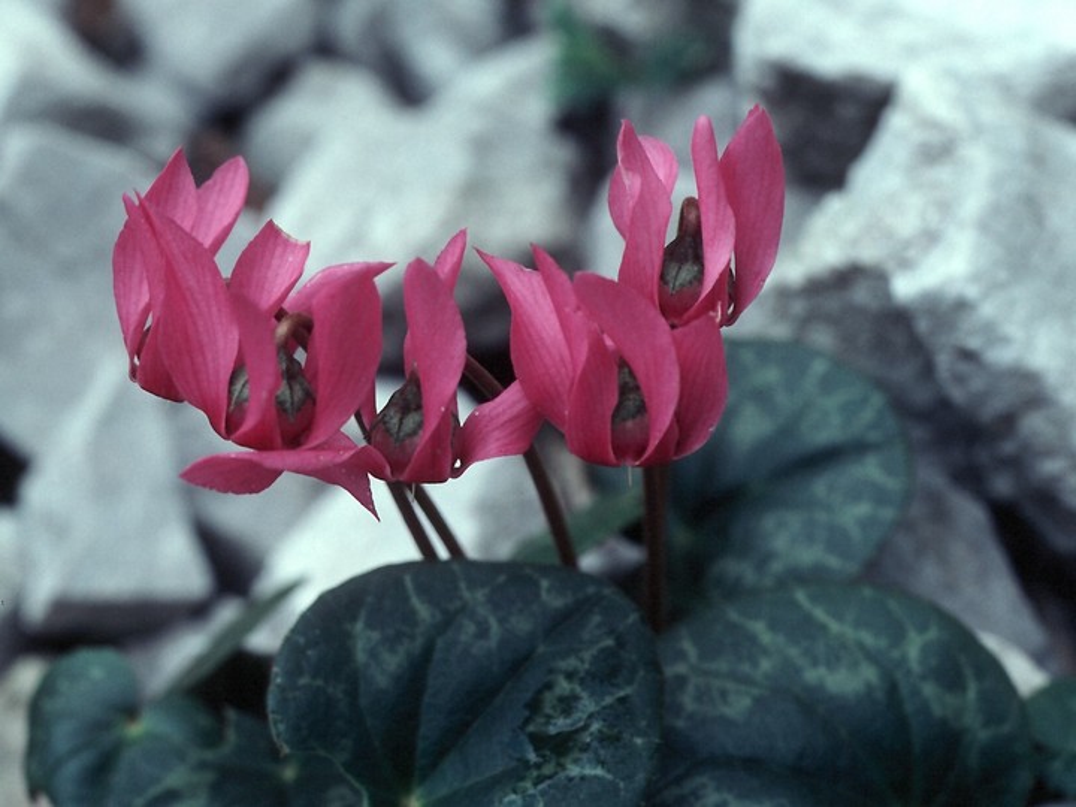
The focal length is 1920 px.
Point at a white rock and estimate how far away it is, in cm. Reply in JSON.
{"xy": [443, 181], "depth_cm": 35.1}
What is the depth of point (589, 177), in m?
0.38
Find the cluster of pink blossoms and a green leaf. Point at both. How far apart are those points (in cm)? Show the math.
Cluster of pink blossoms: at (561, 329), depth ≈ 15.2 cm
Green leaf: at (837, 707), depth ≈ 17.9 cm
Offset in the image plane ≈ 4.3 cm
Depth offset = 17.9 - 15.2 = 2.7 cm
Total distance = √(offset in the image plane² + depth offset²) = √(4.3² + 2.7²) = 5.1 cm
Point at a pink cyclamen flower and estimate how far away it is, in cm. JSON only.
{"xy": [247, 332], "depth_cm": 14.3}
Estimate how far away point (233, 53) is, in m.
0.47
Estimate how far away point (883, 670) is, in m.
0.18
